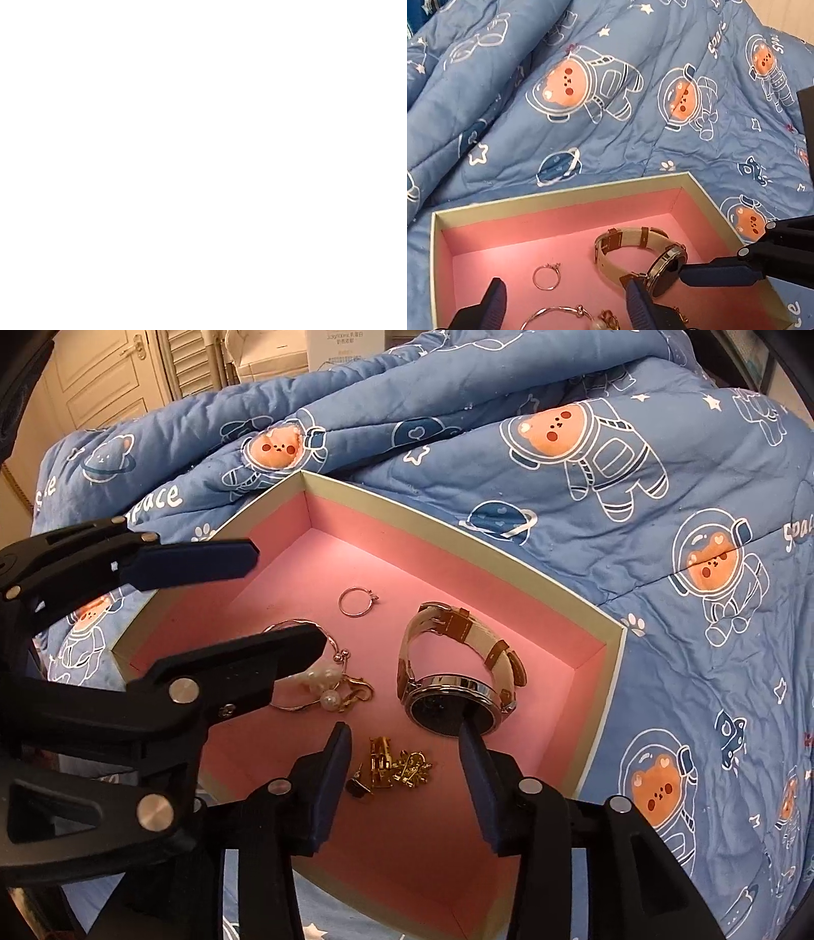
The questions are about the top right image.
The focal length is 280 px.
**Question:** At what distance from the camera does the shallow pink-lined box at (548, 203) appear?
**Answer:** about 7.1 in

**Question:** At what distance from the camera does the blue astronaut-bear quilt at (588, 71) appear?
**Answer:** about 9.7 in

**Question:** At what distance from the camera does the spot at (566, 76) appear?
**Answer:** about 9.6 in

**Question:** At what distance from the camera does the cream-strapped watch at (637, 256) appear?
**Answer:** about 8.1 in

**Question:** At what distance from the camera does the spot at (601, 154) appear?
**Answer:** about 11.2 in

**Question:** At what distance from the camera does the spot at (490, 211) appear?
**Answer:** about 6.4 in

